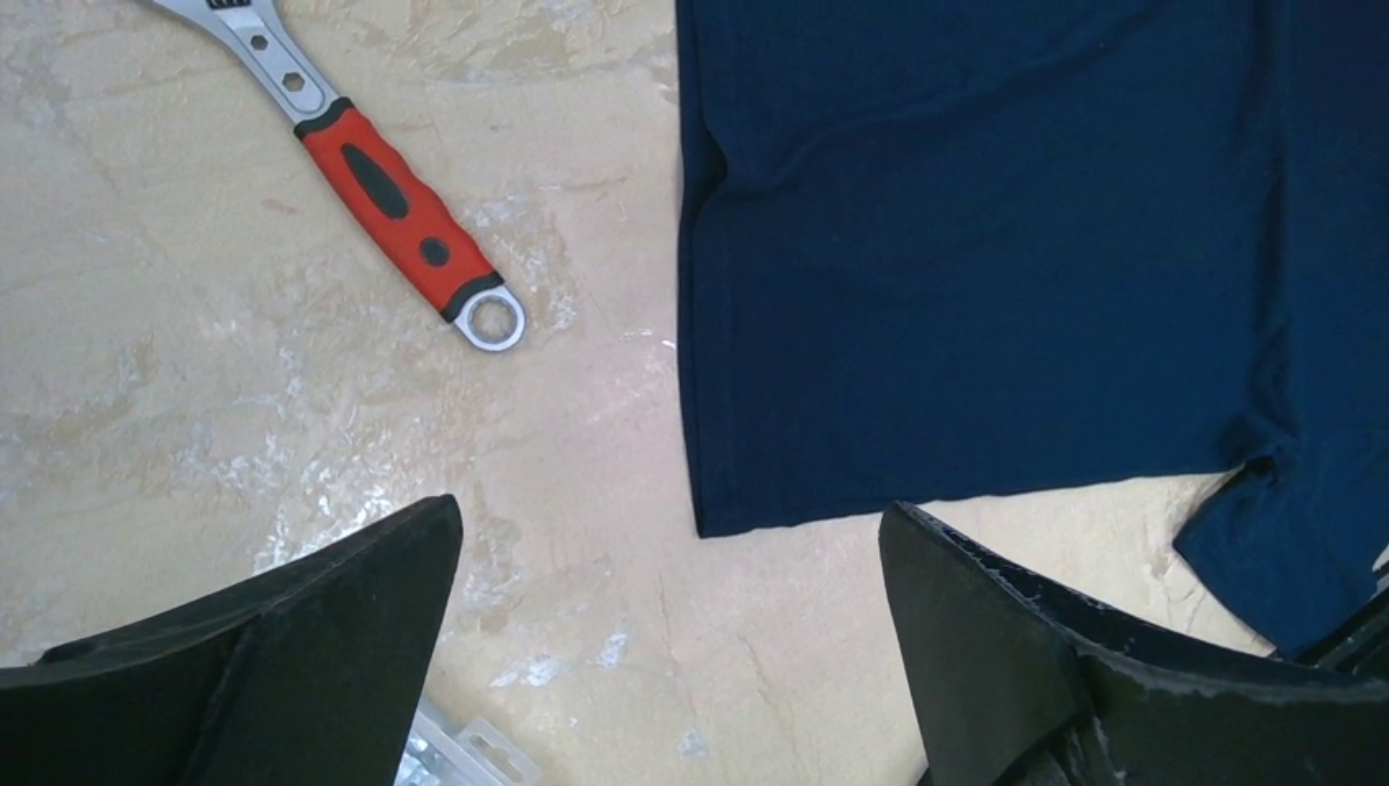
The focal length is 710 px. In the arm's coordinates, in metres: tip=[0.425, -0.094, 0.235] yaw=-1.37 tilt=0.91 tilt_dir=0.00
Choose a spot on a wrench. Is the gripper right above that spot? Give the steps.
Wrench: at (393, 197)
Going straight down, the gripper lands at: (580, 463)
Error right in the picture ≈ -0.089 m
Error up in the picture ≈ 0.123 m
Picture right, in the arm's axes = (cos(yaw), sin(yaw)) = (cos(-1.37), sin(-1.37)) = (0.199, -0.980)
Picture up, in the arm's axes = (-sin(yaw), cos(yaw)) = (0.980, 0.199)
Move = error right × picture right + error up × picture up = -0.089 × (0.199, -0.980) + 0.123 × (0.980, 0.199) = (0.103, 0.112) m
New position = tip + move = (0.425, -0.094) + (0.103, 0.112) = (0.528, 0.018) m
Distance to move = √(0.103² + 0.112²) = 0.152 m
Lined up (within 0.02 m)? 0.152 ≥ 0.02, so no
